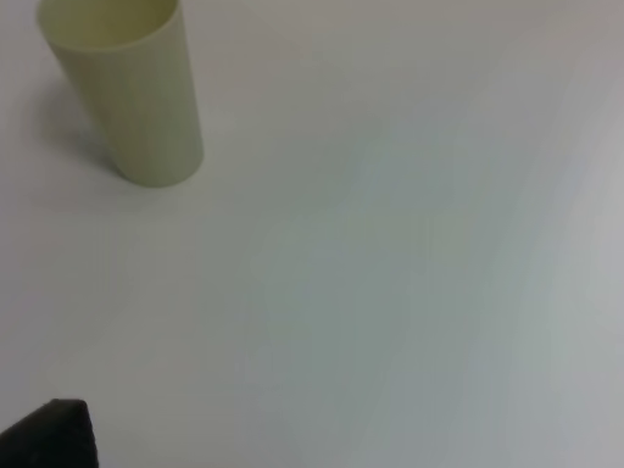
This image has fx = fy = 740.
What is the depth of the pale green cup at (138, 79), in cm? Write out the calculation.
Actual span ≈ 6.0 cm
Edge pixels: (76, 89), (191, 71)
Span in the image = √((191 - 76)² + (89 - 71)²) = 116 px
Distance = focal length · actual span / span in the image = 740 · 6.0 / 116 = 38.3 cm
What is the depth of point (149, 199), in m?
0.46
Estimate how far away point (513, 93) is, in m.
0.54
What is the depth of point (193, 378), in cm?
38.4
